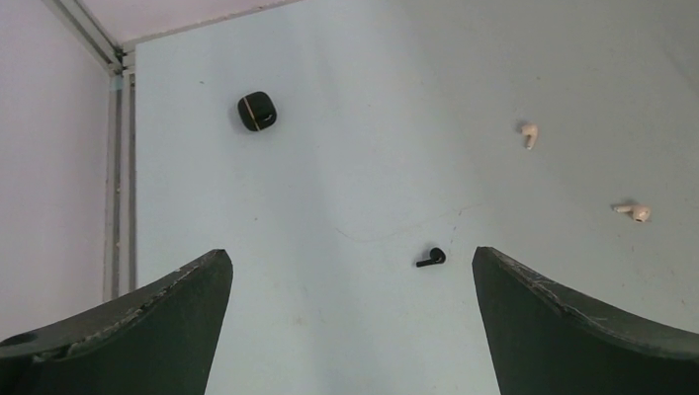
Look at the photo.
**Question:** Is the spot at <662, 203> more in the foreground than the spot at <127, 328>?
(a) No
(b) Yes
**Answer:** (a) No

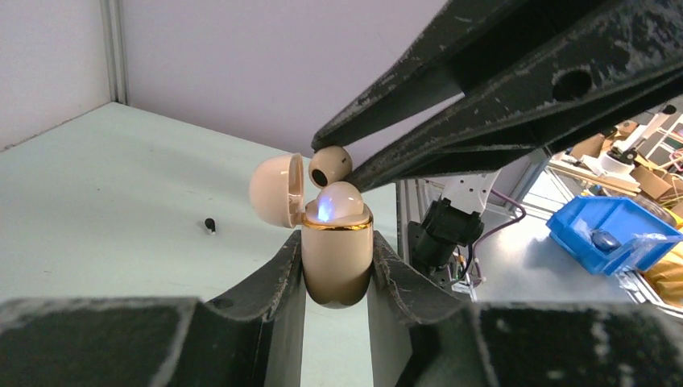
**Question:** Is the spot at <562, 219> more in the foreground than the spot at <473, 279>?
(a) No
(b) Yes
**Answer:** (a) No

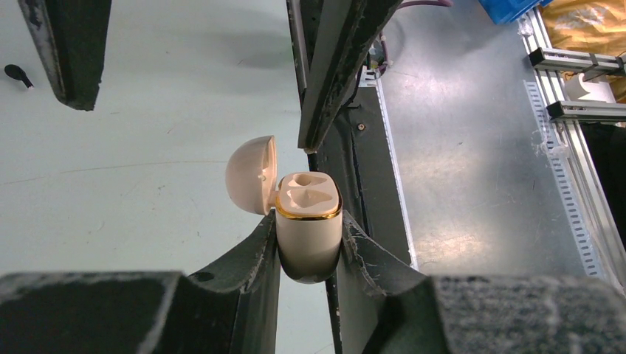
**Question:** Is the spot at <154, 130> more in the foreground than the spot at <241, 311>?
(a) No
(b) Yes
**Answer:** (a) No

